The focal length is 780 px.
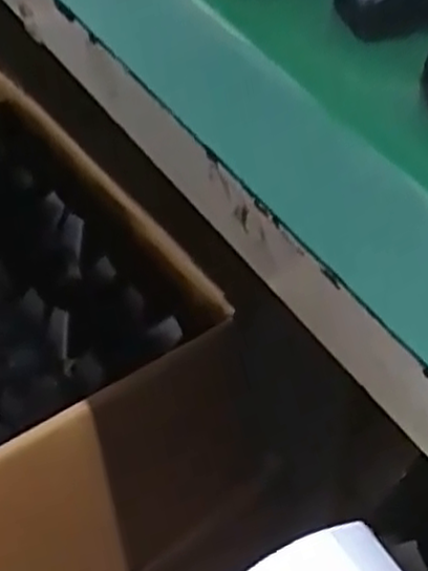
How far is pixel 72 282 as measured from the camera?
753 mm

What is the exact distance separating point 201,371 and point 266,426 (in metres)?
0.077

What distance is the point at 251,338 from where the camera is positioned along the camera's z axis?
0.654 meters

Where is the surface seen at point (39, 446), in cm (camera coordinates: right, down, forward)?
(-13.8, 12.8, 61.0)

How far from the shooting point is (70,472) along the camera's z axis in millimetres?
633

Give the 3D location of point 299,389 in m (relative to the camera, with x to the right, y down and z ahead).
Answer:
(0.073, 0.089, 0.653)

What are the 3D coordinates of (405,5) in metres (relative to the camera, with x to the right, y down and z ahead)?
(0.089, -0.129, 0.369)

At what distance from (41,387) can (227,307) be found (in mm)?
172

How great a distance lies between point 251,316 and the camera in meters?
0.663

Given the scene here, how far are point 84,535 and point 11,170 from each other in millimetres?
361

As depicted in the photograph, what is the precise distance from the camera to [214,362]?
25.54 inches

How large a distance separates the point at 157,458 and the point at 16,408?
0.125 meters

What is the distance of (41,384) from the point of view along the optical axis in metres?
0.652

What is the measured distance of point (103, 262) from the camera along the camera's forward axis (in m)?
0.726

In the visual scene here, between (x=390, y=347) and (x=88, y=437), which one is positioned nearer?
(x=390, y=347)

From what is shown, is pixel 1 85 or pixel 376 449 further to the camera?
pixel 1 85

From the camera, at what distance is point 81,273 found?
2.453 feet

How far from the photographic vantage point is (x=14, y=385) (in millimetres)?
654

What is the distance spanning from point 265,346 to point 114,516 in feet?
0.650

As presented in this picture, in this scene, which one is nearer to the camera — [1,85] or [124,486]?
[124,486]

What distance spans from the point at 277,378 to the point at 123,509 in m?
0.177

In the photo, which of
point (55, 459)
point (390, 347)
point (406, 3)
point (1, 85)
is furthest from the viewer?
point (1, 85)

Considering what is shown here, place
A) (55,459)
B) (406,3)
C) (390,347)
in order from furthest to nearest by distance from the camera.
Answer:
(55,459), (406,3), (390,347)
